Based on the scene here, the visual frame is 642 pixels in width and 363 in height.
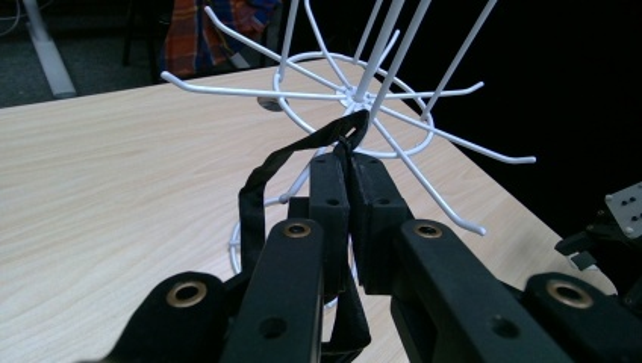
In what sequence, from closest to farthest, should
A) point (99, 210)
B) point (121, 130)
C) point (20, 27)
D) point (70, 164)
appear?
point (99, 210)
point (70, 164)
point (121, 130)
point (20, 27)

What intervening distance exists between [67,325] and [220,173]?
0.204 meters

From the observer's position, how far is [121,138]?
0.391 meters

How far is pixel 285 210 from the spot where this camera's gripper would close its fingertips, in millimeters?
283

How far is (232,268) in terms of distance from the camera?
1.065ft

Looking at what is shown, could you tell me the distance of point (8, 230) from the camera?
0.290m

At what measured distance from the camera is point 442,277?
6.0 centimetres

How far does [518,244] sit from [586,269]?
10.8 cm

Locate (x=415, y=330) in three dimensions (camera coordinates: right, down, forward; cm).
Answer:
(2.1, 3.3, 7.2)

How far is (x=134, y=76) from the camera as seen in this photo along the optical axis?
145.0 cm

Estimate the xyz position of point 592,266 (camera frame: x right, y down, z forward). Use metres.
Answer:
(0.397, 0.125, 0.477)

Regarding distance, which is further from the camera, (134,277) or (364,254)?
(134,277)

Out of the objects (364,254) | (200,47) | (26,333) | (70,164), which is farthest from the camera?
(200,47)

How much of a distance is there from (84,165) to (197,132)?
13.2 cm

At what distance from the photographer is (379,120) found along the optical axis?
57.3 centimetres

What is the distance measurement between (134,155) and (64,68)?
1.326 meters

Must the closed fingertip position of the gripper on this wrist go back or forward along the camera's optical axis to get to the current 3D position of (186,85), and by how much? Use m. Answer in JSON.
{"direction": "forward", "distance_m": 0.045}

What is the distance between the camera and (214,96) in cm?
48.9

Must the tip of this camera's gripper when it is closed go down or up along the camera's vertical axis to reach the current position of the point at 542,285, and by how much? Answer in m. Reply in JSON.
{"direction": "down", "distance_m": 0.017}

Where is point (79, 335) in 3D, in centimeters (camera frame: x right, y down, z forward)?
(-18.9, 12.0, 25.5)

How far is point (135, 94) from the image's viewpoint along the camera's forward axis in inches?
17.53

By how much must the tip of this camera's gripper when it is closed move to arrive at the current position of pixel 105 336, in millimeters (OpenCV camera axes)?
(-182, 121, 147)

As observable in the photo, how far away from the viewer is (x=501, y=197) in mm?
528

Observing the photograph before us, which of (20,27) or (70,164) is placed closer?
(70,164)

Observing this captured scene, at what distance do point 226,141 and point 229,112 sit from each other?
0.061 metres

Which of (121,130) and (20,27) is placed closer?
(121,130)

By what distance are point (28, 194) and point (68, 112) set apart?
4.89 inches
